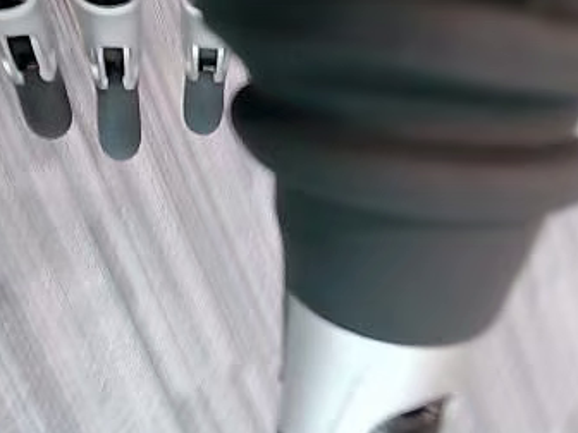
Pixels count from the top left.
I'd like to know the distance between the spot at pixel x=11, y=219 and the spot at pixel x=422, y=217. Give it in centimetres. Round it. Leave out the unit.
Answer:
51
Depth to the spot at pixel x=54, y=341, please. Give it in centimetres. Round it. Leave out the unit.
Answer:
49
Quick one: depth of the spot at pixel x=59, y=181, in centimetres? Round it. Leave out the unit.
Answer:
50
